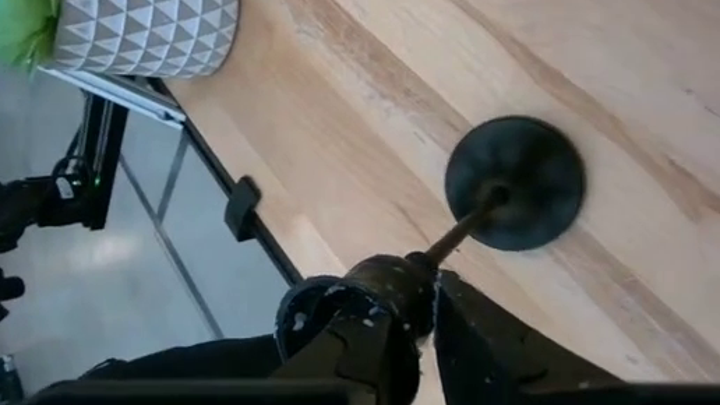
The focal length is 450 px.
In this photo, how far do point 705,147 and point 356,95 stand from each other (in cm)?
14.7

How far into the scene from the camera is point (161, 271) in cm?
172.4

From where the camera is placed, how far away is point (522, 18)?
0.585 feet

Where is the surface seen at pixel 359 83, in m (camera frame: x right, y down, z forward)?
(0.000, -0.059, 0.228)

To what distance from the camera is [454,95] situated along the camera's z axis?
0.657 ft

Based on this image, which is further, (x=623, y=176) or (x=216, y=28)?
(x=216, y=28)

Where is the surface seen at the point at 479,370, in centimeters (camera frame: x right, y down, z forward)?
(1.8, 2.6, 6.9)

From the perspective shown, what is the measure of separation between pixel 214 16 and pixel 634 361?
27.7 centimetres

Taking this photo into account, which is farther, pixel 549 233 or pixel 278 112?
pixel 278 112

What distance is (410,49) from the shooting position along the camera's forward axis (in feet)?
0.684

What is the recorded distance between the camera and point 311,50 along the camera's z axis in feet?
0.793

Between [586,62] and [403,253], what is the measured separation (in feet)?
0.385

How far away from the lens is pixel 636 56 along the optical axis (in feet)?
0.519

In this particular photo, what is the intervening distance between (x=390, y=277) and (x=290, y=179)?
0.586ft

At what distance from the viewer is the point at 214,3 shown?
0.885ft

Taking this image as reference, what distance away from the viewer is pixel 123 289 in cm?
193.5

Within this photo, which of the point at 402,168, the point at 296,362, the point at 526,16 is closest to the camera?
the point at 296,362

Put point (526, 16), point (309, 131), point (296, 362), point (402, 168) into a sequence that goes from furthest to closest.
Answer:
point (309, 131)
point (402, 168)
point (526, 16)
point (296, 362)

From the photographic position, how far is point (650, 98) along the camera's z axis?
0.518ft

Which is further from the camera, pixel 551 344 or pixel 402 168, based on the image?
pixel 402 168

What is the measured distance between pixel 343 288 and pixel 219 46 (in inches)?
9.09

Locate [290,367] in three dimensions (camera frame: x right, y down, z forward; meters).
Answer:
(-0.010, 0.023, 0.062)
